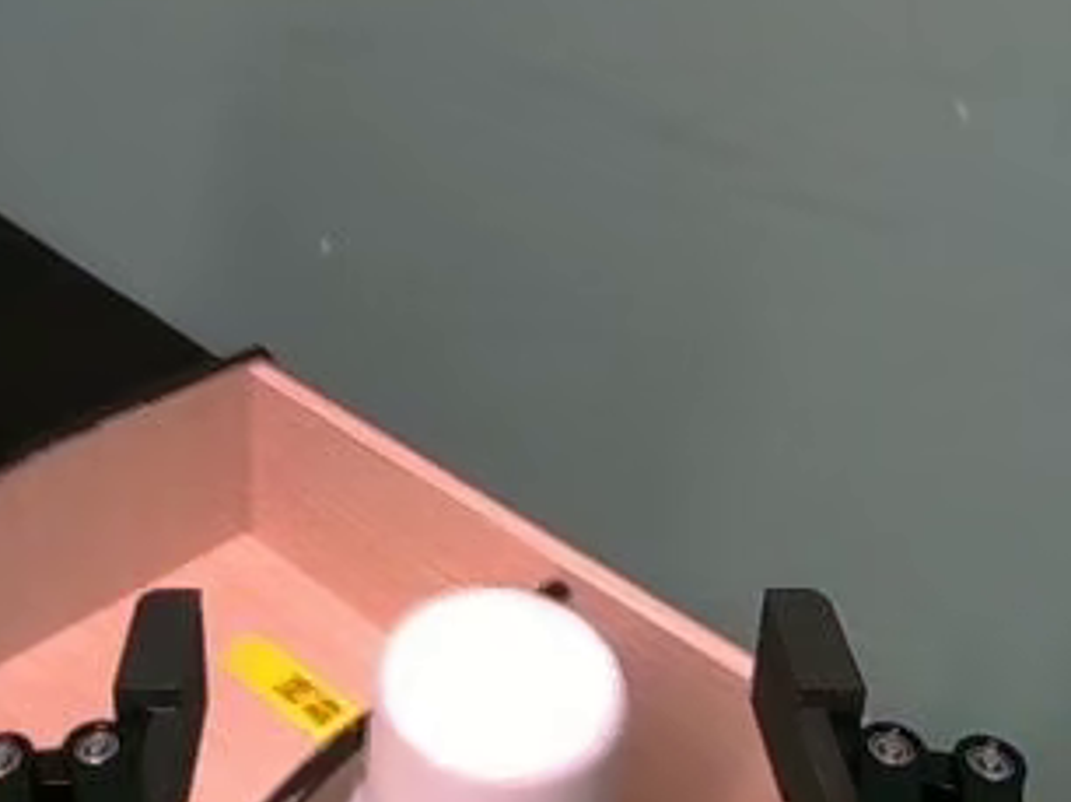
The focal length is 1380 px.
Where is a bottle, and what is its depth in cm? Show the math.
Pixel: (502, 705)
Endpoints: (366, 757), (618, 752)
Apparent span = √((618 − 366)² + (757 − 752)²) = 252 px
Real span ≈ 3.5 cm
Depth = focal length × real span ÷ apparent span = 1380 × 3.5 ÷ 252 = 19.2 cm
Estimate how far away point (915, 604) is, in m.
0.40
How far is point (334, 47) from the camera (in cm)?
52.2
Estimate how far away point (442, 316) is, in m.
0.52
